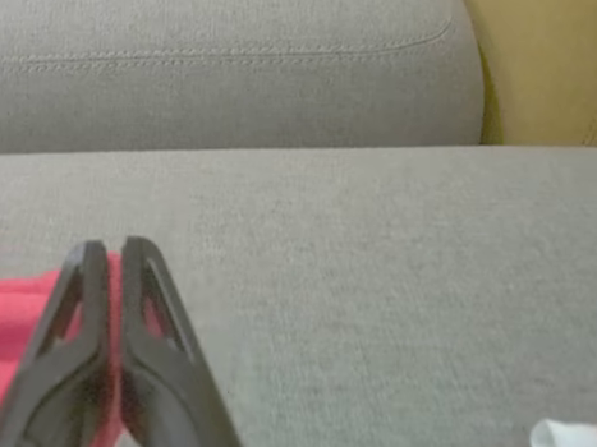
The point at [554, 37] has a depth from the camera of 46.7 centimeters.
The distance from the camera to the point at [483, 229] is 29.0 centimeters.
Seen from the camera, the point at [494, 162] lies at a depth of 34.0 centimeters.
